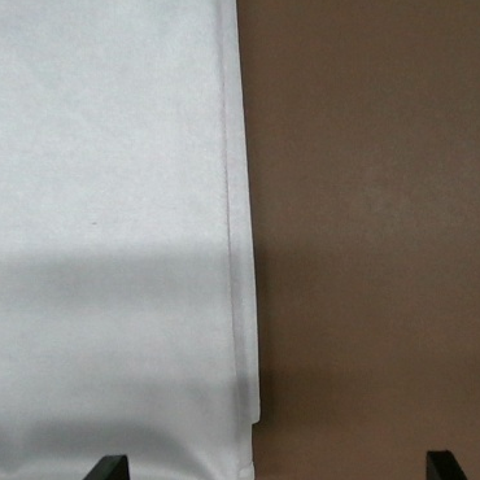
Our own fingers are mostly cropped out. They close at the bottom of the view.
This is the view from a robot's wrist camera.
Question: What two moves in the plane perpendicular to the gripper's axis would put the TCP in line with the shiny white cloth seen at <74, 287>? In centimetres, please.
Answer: left 12.6cm / up 3.9cm

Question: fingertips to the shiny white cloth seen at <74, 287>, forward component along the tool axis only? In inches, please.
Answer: about 5.2in

